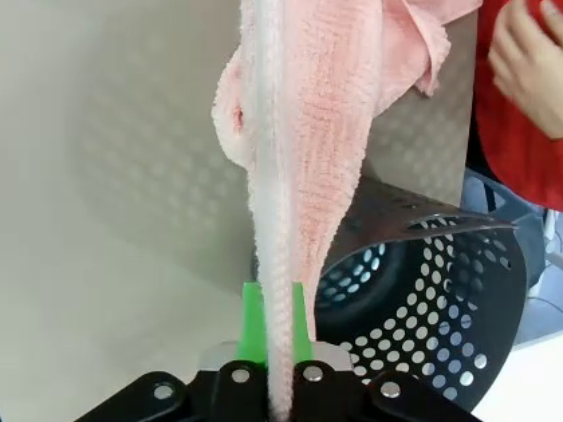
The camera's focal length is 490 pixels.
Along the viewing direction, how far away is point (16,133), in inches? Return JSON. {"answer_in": 16.6}
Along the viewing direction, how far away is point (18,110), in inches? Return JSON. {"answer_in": 16.3}
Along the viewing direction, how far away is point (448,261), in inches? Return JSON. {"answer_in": 20.0}
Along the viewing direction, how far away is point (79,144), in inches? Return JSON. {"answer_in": 17.4}
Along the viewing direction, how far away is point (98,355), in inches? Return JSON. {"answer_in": 20.7}
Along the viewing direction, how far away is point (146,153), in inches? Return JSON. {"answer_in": 18.3}
